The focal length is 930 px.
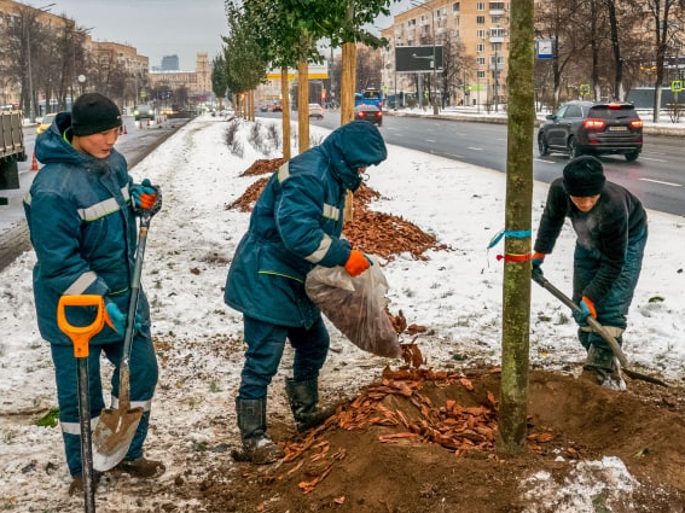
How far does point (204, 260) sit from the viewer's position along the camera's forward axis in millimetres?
10143

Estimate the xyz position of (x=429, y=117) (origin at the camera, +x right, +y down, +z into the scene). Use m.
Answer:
(6.45, -10.21, 68.35)

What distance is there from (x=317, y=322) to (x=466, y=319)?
2693mm

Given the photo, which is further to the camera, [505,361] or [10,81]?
[10,81]

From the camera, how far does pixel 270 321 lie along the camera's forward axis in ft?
15.4

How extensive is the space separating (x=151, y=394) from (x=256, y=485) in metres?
0.70

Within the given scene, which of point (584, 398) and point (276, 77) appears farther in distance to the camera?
point (276, 77)

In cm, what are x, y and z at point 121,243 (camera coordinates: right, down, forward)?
(-104, -6, 446)

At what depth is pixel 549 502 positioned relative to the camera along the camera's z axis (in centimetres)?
368

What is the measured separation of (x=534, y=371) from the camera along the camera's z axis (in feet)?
18.3

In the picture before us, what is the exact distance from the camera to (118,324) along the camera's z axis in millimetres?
4288

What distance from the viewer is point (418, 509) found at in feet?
12.4

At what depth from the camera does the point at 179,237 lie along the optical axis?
1198 centimetres

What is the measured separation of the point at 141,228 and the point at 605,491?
238cm

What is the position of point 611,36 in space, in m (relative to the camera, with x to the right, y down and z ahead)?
(11.94, -9.72, 40.72)

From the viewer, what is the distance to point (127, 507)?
4.29 m

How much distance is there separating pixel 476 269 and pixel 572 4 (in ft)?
119

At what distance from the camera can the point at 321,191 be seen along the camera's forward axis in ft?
14.9

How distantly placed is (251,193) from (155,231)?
3.15 meters

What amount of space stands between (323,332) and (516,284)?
1.32 metres

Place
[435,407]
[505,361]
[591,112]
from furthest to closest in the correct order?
[591,112] > [435,407] > [505,361]

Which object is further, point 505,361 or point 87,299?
point 505,361

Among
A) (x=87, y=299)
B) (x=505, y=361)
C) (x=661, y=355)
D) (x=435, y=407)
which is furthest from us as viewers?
(x=661, y=355)
